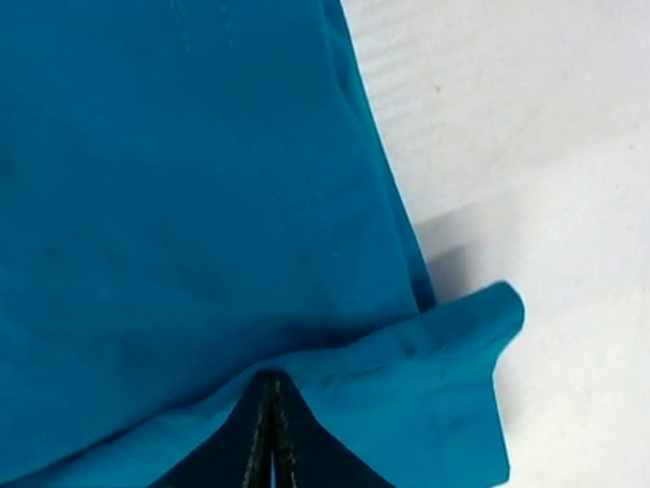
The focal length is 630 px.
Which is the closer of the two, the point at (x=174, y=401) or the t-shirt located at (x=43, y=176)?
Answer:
the t-shirt located at (x=43, y=176)
